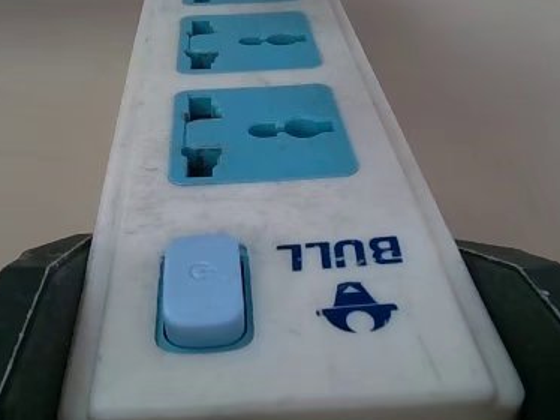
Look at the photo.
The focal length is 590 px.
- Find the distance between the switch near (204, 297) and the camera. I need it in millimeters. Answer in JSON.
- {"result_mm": 74}
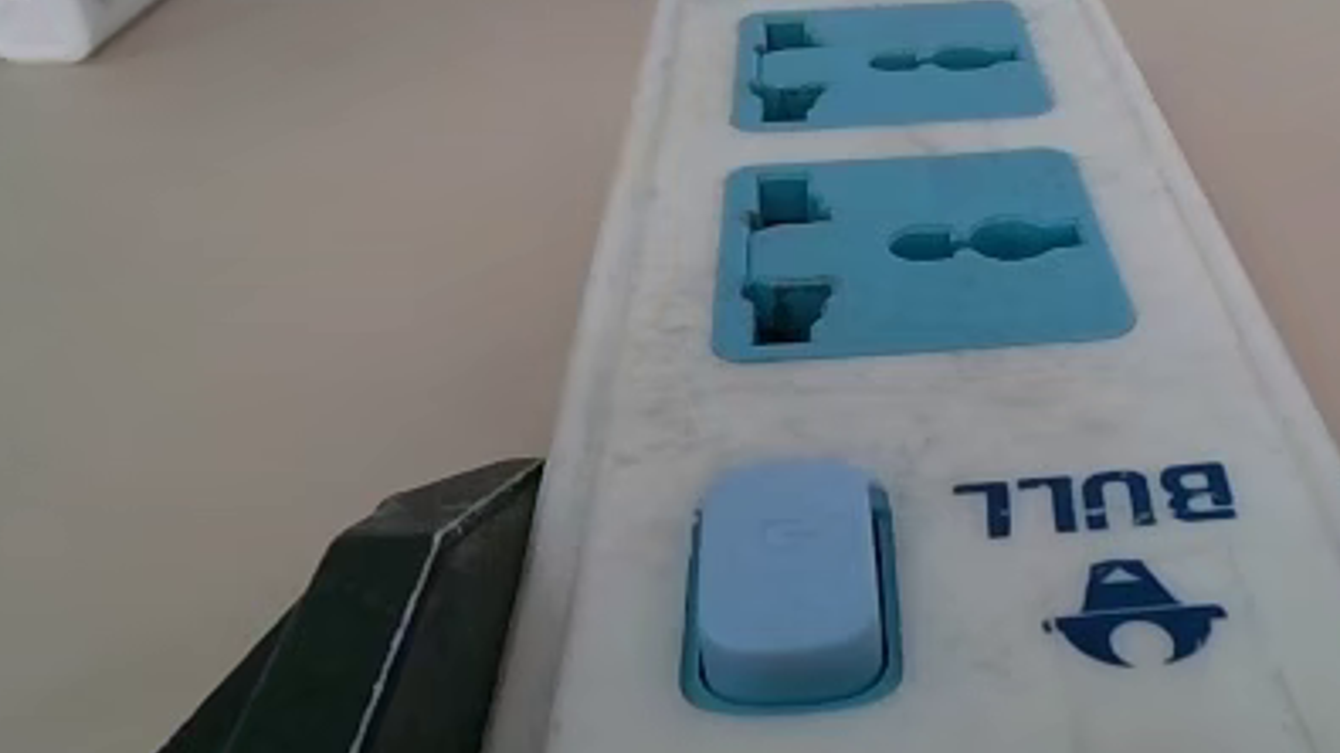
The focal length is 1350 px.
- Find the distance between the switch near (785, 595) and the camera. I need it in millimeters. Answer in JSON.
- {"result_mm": 72}
